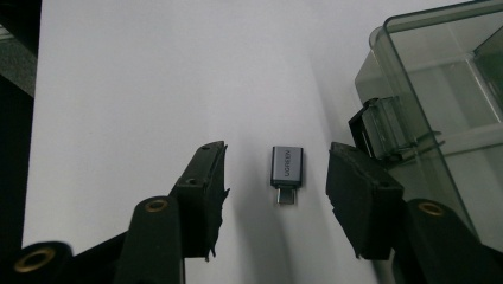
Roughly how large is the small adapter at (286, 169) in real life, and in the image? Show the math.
True span ≈ 2.6 cm
Endpoints: (286, 147), (286, 202)
Apparent span = 202 - 147 = 55 px
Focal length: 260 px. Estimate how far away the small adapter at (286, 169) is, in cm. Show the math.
Depth = focal length · true span / apparent span = 260 · 2.6 / 55 = 12.3 cm
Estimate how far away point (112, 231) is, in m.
0.12
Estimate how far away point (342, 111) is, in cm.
13.4
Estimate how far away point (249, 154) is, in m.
0.13
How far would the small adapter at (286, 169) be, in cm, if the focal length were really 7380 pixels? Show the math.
Depth = focal length · true span / apparent span = 7380 · 2.6 / 55 = 348.9 cm
